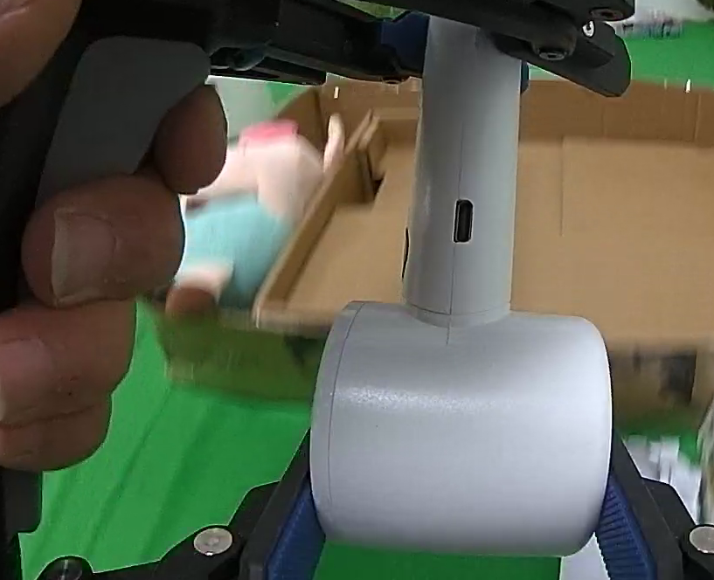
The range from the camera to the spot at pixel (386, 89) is 529 millimeters.
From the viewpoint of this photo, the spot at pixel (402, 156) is 467 millimeters away.
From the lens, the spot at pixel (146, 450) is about 322 millimeters away.
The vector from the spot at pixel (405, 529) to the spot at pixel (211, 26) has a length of 95 millimeters.
